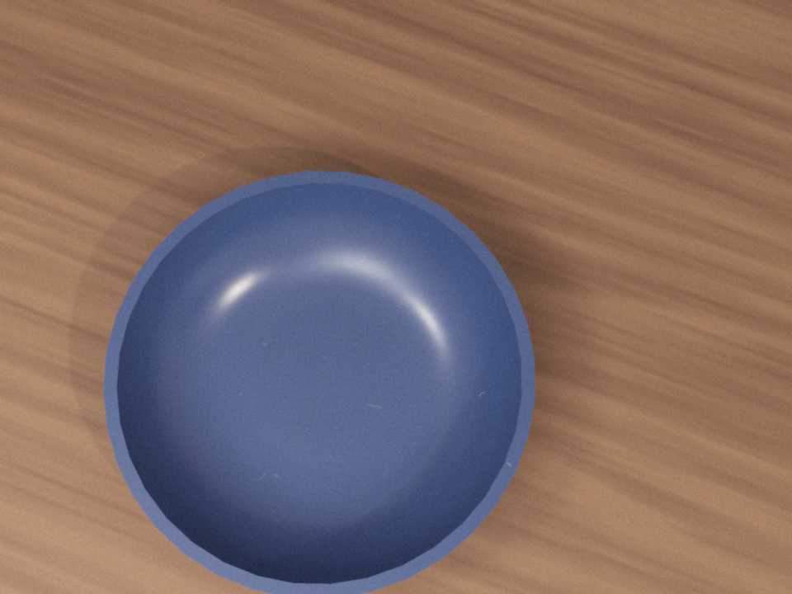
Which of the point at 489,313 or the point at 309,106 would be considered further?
the point at 309,106

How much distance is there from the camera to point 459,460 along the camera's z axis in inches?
9.66

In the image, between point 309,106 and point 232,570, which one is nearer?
point 232,570

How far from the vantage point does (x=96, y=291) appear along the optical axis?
0.265 meters

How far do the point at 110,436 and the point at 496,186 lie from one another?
114 millimetres

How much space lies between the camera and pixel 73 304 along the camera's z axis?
26.4cm

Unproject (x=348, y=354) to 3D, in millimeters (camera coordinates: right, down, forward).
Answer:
(-12, 14, 257)

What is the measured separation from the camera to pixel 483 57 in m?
0.280

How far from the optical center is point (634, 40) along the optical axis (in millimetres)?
281

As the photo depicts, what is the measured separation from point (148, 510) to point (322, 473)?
42 mm

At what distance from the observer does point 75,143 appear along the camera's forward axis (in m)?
0.274

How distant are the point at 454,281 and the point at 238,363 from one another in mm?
56

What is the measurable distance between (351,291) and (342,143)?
41mm

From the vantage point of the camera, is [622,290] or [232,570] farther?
[622,290]

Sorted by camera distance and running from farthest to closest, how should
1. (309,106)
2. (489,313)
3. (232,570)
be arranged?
(309,106)
(489,313)
(232,570)

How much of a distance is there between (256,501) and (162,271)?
5.8cm

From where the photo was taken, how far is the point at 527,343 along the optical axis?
238 mm

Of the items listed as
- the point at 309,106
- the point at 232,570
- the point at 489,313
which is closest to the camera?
the point at 232,570

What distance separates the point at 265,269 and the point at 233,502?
0.057 meters

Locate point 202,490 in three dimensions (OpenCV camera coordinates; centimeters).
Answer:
(-4.5, 4.5, 24.3)

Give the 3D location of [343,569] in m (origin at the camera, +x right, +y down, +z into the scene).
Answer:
(-0.012, 0.060, 0.232)

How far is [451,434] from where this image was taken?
0.250m

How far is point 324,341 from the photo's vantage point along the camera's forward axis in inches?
10.15
